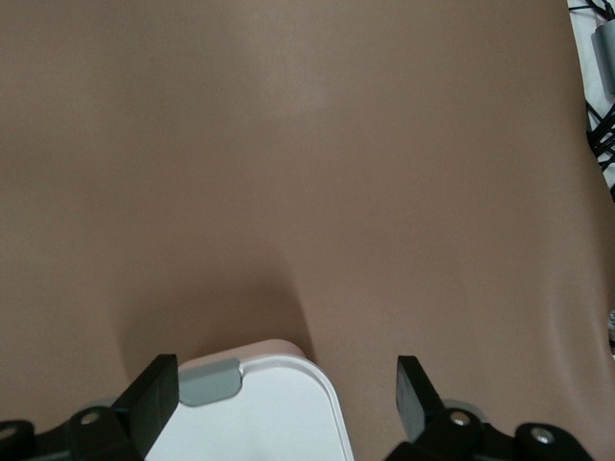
How much do the fingers need to go left or right to get in line with the lid, in cm? Roughly is fine. Answer in a sentence.
Answer: Compared with the fingertips, the lid sits off to the side by 2 cm left.
Quick one: in the hand's frame, is the lid up or down from the tool line, and how far, in cm? Roughly is fine. Answer in a sentence.
Answer: Seen from the wrist camera, the lid sits off the gripper axis vertically, at 13 cm down.
What's the remaining forward stroke to the lid, in cm? Roughly is fine. Answer in a sentence.
Answer: The gripper's remaining advance to be level with the lid is 19 cm.
